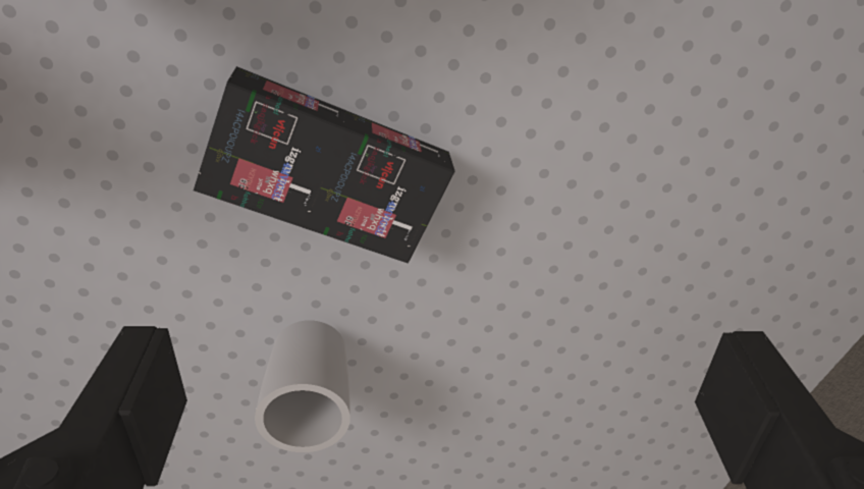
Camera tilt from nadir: 31°
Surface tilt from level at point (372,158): 0°
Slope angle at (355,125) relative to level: 90°
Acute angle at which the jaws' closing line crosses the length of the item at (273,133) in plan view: 23°
